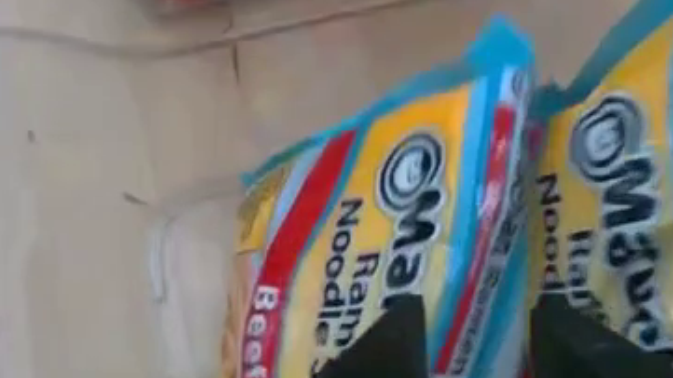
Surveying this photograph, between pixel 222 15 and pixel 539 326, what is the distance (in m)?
0.209

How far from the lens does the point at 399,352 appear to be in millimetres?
78

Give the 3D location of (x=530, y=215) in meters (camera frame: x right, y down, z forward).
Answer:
(0.047, 0.006, 0.141)

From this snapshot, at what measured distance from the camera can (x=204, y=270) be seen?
237 mm

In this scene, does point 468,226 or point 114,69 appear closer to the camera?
point 468,226

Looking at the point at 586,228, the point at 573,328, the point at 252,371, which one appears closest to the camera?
the point at 573,328

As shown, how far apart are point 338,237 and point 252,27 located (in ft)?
0.436

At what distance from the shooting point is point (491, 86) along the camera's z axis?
0.467ft

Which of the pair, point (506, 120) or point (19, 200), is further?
point (19, 200)

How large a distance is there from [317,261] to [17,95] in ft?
0.583

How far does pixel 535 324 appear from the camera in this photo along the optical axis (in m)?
0.094

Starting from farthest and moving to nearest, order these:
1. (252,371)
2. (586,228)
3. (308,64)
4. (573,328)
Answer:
1. (308,64)
2. (252,371)
3. (586,228)
4. (573,328)

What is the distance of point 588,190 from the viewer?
0.428ft

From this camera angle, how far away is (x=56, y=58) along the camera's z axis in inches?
10.74

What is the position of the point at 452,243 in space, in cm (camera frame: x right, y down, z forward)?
(2.6, 1.2, 13.3)

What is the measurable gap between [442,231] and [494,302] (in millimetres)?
21

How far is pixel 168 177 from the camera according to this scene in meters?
0.250

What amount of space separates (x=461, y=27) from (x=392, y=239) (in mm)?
130

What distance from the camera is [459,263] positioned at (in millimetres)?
132

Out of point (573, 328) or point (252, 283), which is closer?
point (573, 328)

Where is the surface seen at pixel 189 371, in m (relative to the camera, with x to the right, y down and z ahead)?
(-0.054, 0.068, 0.229)

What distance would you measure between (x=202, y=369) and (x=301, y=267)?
9.0 cm

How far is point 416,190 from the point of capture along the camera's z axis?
144 mm
